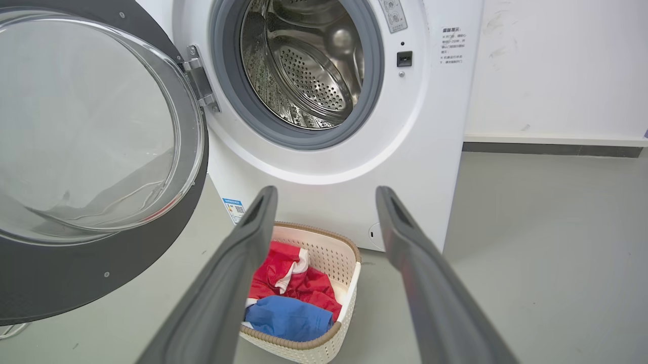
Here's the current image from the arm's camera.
Looking through the camera, the spot at x=591, y=260 is about 557 mm away.
The vector from the spot at x=515, y=336 to the spot at x=554, y=235 has a length of 328 mm.
The actual distance between the spot at x=325, y=145 and the spot at x=591, y=260 is close to 682 mm.
In this image, the depth of the spot at x=554, y=235 is roughly 632 mm.
As the crow flies, the spot at x=299, y=258 to the spot at x=193, y=65 is 470 mm.
Relative to the camera, the spot at x=325, y=145 sits at a depth of 526 mm.
